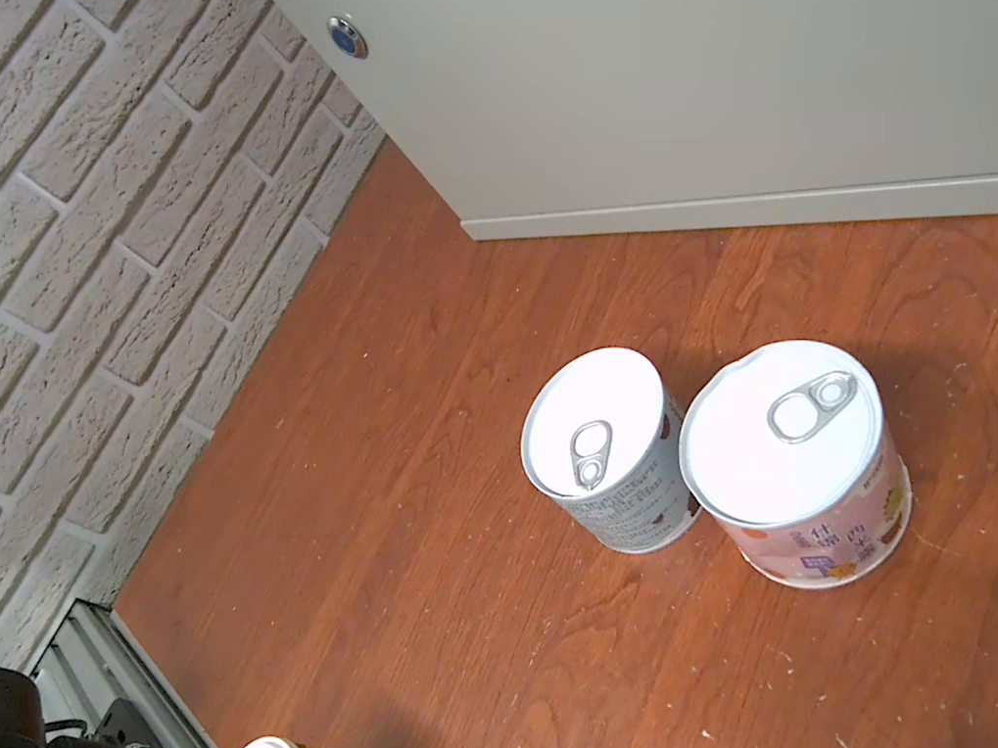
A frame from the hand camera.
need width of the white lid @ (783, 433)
About 2.9 inches
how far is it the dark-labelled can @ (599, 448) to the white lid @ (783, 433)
About 3.2 inches
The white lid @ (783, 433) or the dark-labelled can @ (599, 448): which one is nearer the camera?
The white lid
